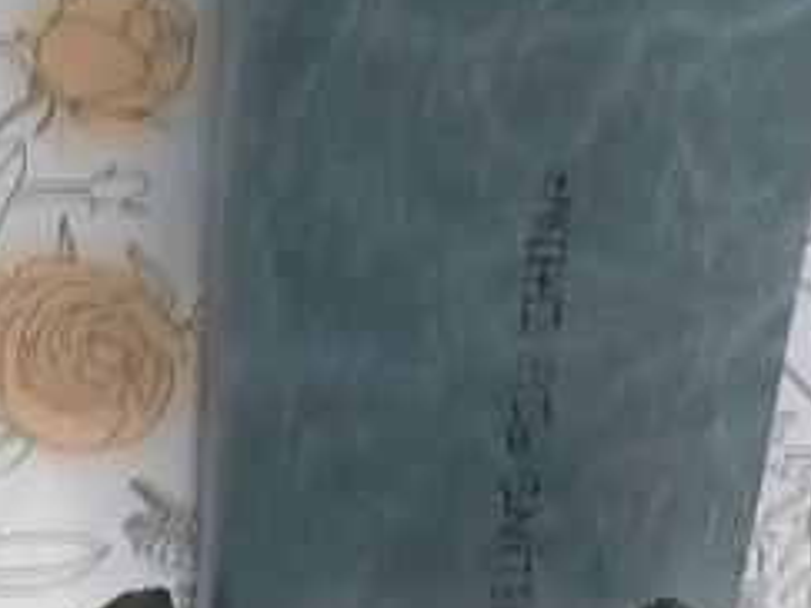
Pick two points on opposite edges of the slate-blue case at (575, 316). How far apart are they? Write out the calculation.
Actual span ≈ 6.7 cm
Edge pixels: (206, 305), (790, 323)
Apparent span = √((790 − 206)² + (323 − 305)²) = 584 px
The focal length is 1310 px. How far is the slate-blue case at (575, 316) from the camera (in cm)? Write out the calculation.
Depth = focal length × actual span ÷ apparent span = 1310 × 6.7 ÷ 584 = 15.0 cm
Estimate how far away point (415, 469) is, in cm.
14.8
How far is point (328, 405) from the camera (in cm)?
14.4
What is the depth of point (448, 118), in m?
0.14
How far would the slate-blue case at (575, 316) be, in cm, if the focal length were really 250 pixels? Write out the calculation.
Depth = focal length × actual span ÷ apparent span = 250 × 6.7 ÷ 584 = 2.9 cm
